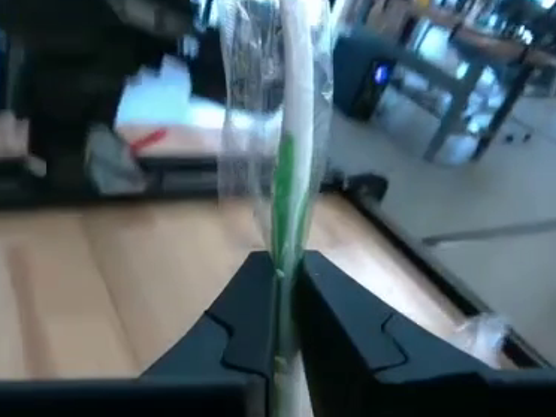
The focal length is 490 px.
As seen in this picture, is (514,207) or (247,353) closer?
(247,353)

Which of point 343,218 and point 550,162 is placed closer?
point 343,218

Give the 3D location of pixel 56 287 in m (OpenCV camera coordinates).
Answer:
(-0.175, 0.062, 0.373)

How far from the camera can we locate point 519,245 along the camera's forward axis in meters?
2.631

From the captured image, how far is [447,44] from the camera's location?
10.937ft

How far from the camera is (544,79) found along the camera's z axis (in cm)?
366.0

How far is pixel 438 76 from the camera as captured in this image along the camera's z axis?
321.5cm

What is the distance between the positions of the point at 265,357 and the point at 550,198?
12.364 feet

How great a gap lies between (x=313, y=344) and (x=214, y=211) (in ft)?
1.469

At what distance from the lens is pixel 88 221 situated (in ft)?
1.464

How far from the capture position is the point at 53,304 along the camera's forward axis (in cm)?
35.9

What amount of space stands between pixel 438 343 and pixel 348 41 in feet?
11.363

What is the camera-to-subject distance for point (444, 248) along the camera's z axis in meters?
2.336

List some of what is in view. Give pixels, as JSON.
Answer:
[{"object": "wrapped toothbrush", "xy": [286, 154]}]

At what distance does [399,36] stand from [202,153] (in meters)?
3.349

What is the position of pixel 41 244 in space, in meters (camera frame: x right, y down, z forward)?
(-0.202, 0.031, 0.403)

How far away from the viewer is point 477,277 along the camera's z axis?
7.355 feet
